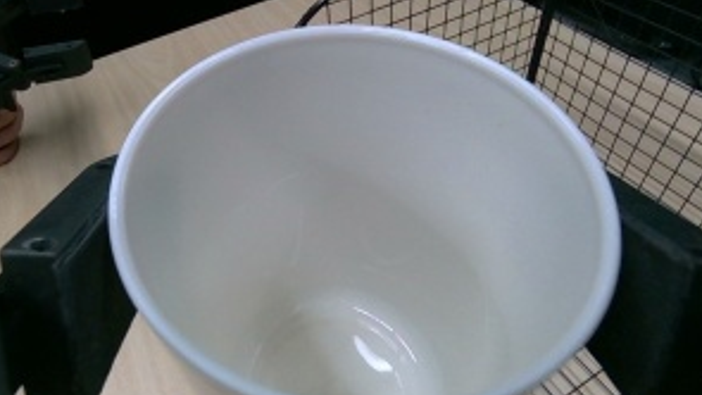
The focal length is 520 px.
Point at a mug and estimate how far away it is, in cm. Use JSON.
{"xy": [370, 215], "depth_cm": 10.8}
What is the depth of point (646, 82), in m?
0.42
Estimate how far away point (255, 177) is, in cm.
9.7
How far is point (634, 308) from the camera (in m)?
0.07
